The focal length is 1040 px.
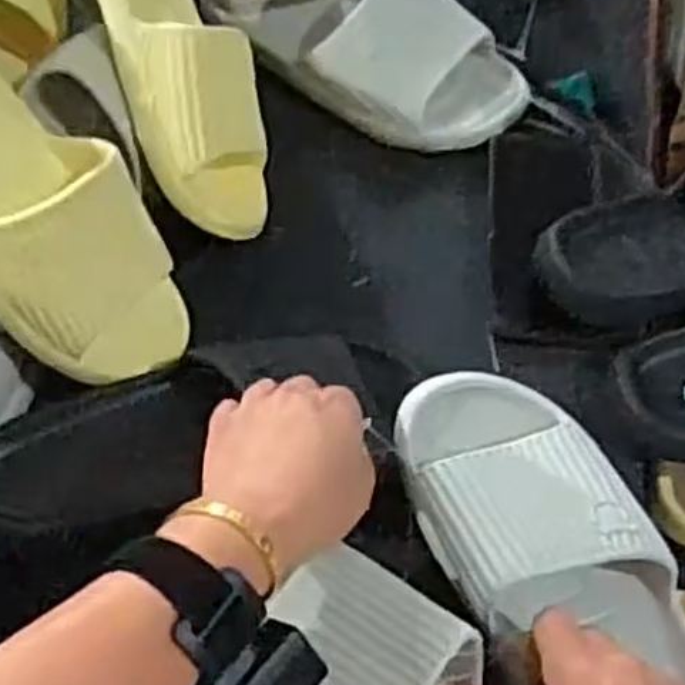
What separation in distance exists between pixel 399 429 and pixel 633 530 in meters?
0.14

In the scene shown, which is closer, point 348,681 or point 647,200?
point 348,681

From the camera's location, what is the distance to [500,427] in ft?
1.98

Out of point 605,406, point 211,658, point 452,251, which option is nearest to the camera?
point 211,658

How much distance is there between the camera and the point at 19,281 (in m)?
0.60

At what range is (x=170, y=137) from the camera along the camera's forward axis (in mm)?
657

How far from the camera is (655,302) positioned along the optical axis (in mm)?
650

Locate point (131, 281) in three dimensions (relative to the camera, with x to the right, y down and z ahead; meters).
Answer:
(-0.128, -0.037, 0.634)

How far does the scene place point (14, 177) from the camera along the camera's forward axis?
2.021 feet

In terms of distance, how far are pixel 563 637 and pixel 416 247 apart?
289mm

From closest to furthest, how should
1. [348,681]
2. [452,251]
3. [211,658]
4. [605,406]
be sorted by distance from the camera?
[211,658], [348,681], [605,406], [452,251]

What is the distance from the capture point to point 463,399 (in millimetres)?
611

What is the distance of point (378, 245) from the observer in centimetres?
70.9

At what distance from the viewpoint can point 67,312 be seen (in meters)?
0.61

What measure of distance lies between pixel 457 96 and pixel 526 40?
7.9 centimetres

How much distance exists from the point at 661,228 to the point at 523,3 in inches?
9.27

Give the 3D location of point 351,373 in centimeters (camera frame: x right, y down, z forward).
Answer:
(0.5, 1.9, 62.0)

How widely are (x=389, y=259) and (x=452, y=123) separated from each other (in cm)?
11.3

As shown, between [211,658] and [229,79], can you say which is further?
[229,79]

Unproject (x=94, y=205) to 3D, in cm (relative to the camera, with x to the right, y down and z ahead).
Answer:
(-14.4, -8.0, 60.7)

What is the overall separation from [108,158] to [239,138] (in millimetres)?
128

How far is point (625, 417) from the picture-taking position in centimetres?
62.4

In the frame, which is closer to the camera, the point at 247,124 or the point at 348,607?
the point at 348,607
